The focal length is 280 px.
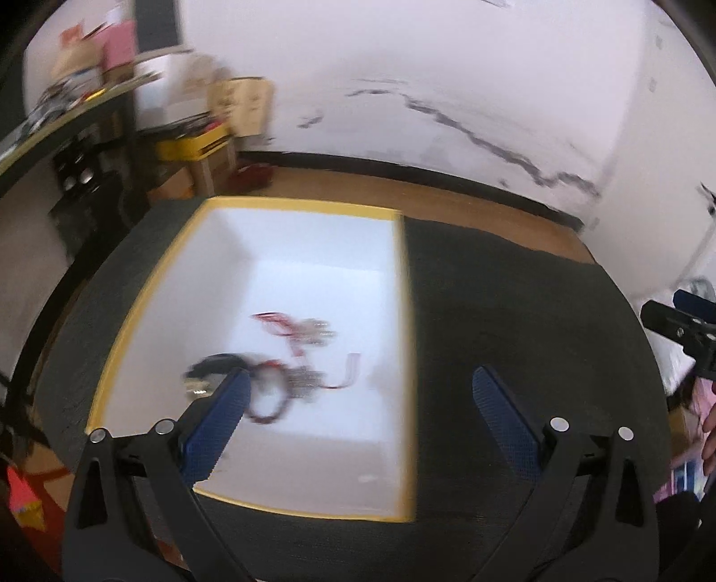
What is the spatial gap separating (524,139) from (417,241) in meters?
1.43

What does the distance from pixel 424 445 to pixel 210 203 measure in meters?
0.38

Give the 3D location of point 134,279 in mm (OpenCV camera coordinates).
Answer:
(-363, -17, 334)

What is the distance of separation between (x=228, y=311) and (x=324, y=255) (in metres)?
0.15

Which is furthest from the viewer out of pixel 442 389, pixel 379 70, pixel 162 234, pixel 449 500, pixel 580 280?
pixel 379 70

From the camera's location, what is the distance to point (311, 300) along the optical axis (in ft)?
1.14

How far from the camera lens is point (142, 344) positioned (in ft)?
0.65

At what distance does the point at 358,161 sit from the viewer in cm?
150.5

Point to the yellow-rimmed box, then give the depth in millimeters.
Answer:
(404, 358), 194 millimeters

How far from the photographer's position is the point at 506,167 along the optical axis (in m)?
1.39

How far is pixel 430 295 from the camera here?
38.1cm

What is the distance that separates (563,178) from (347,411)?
1948 millimetres

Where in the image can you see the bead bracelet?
(269, 403)

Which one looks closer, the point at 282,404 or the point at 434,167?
the point at 282,404

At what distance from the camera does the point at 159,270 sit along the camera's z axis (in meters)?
0.22

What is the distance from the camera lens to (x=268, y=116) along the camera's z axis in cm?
131.2

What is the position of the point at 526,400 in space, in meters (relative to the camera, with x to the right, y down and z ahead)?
(0.212, 0.141, 0.282)

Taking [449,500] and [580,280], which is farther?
[580,280]

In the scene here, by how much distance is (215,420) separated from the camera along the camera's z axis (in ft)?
0.25
